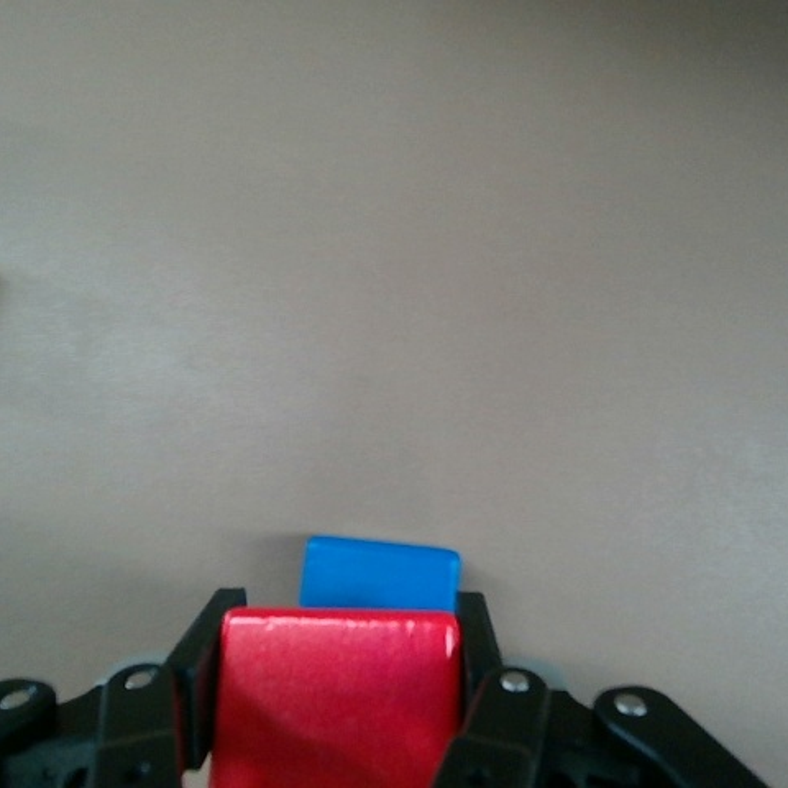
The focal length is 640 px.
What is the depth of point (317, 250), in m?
0.27
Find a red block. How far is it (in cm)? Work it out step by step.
Pixel: (337, 698)
Opposite edges: (218, 697), (459, 701)
Size in the image = sqrt((459 - 218)**2 + (701 - 697)**2) = 241 px
Actual size ~ 4.9 cm
Distance = focal length * actual size / size in the image = 640 * 4.9 / 241 = 13.0 cm
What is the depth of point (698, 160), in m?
0.28
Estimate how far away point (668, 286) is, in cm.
27.2
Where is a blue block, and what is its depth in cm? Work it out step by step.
Pixel: (348, 573)
Opposite edges: (303, 571), (459, 576)
Size in the image = sqrt((459 - 303)**2 + (576 - 571)**2) = 156 px
Actual size ~ 4.9 cm
Distance = focal length * actual size / size in the image = 640 * 4.9 / 156 = 20.1 cm
